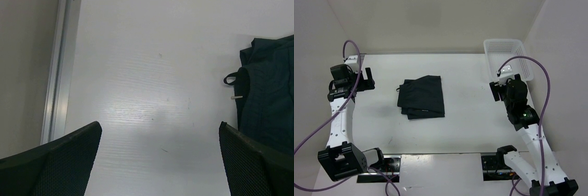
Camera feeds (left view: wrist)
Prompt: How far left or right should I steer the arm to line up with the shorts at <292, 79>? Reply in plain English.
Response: The arm's lateral step to align the jaws with the shorts at <292, 79> is 21.9 cm right.

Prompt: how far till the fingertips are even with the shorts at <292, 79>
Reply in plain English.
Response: Along the tool axis, the shorts at <292, 79> sits beyond the tool tip by 17.1 cm.

